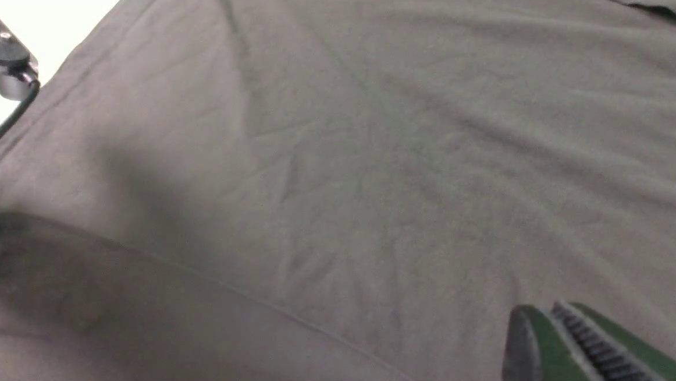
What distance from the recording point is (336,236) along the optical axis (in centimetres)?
34.3

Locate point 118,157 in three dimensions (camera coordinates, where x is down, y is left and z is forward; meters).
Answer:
(-0.024, 0.160, 0.393)

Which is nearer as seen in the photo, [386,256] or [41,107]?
[386,256]

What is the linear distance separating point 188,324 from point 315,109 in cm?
17.2

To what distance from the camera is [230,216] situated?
36.0 centimetres

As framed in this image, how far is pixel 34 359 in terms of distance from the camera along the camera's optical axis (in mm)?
337

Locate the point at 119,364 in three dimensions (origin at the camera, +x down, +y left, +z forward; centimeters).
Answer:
(10.7, 13.4, 32.8)

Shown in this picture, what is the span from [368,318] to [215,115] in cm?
18.9

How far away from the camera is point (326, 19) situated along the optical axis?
0.423 metres

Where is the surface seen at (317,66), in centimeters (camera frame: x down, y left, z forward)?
(-9.4, 1.5, 40.5)

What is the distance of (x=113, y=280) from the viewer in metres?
0.352

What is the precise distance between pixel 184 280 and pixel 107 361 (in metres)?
0.065

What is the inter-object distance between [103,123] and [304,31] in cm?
16.8

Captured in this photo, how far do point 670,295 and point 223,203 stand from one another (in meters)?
0.283

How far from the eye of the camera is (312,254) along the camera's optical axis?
13.37 inches

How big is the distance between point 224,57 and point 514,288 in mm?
273

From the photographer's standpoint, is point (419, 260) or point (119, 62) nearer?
point (419, 260)

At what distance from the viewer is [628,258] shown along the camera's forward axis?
31.2cm

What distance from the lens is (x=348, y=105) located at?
0.387 metres

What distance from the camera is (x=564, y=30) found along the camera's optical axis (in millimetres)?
386
